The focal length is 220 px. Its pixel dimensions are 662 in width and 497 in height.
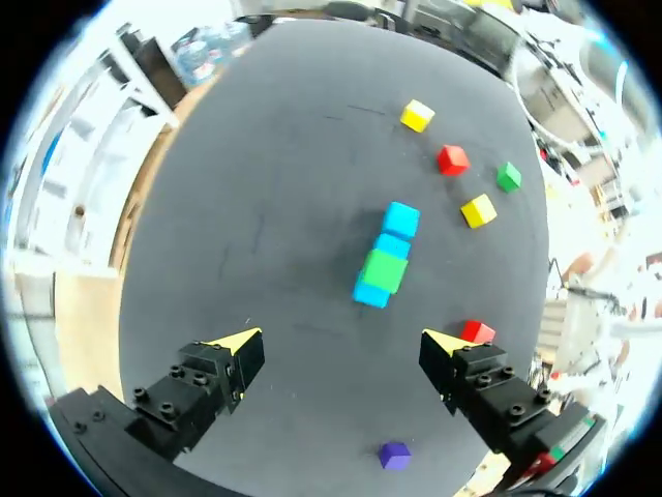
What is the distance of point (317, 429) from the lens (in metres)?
0.203

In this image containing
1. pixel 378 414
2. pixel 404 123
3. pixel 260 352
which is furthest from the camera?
pixel 404 123

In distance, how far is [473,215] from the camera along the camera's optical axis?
238 mm

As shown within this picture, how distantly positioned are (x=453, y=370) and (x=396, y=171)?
0.242 meters

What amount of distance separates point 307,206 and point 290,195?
2.6cm

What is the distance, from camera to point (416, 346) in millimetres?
227

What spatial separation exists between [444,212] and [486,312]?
5.76 inches

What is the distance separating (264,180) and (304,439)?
0.332 meters

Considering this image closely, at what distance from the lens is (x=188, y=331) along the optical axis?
8.29 inches

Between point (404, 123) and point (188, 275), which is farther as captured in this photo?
point (404, 123)

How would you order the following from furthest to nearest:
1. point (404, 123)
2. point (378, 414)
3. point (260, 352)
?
point (404, 123), point (378, 414), point (260, 352)

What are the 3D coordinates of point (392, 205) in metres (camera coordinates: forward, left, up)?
(0.221, -0.054, 0.050)

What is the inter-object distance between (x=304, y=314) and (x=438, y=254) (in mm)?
170

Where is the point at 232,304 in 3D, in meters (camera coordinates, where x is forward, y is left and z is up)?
(0.221, 0.123, -0.059)

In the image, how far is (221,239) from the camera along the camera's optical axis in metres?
0.230

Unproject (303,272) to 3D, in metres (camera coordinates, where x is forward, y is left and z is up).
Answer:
(0.232, 0.040, -0.021)

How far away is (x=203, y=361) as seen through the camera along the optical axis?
61mm

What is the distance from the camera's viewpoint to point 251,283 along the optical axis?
0.226 meters

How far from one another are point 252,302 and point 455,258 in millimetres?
246

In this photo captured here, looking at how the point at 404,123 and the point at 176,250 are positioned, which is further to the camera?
the point at 404,123

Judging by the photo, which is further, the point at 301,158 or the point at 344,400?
the point at 301,158

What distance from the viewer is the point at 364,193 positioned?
0.250m

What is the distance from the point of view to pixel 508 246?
254 millimetres
